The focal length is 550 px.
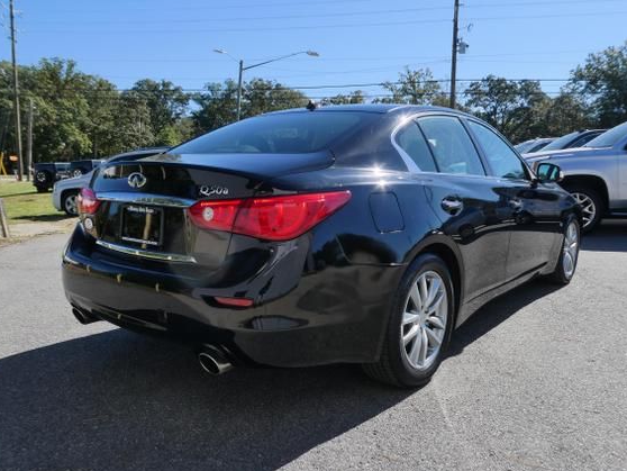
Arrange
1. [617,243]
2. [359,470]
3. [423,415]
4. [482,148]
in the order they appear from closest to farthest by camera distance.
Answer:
[359,470] < [423,415] < [482,148] < [617,243]

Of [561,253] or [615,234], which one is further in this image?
[615,234]

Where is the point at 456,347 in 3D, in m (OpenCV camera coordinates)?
(0.99, 0.78, 3.81)

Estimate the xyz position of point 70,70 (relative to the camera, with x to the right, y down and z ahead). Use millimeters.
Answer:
(-31904, -21666, 71735)

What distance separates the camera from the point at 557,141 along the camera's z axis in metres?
14.9

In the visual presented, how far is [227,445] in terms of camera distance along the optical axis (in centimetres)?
251

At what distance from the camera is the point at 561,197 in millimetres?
5199

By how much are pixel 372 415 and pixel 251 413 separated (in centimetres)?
62

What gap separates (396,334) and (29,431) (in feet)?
6.07

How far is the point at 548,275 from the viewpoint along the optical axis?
5479mm

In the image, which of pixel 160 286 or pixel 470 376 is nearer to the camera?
pixel 160 286

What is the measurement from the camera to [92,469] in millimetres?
2312

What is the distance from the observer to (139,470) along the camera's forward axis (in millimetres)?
2302

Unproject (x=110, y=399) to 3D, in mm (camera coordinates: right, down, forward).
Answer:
(-1096, 886, 2962)

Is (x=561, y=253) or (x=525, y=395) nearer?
(x=525, y=395)

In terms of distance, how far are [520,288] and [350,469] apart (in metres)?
3.72

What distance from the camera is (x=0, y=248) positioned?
8.46 m

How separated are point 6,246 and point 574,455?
8.75 meters

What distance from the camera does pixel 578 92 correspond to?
60250 millimetres

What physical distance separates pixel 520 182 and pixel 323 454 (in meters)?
2.91

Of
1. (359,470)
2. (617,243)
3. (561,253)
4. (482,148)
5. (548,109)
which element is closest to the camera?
(359,470)

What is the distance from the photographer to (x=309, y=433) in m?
2.63

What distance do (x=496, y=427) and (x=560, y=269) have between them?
3.15 metres
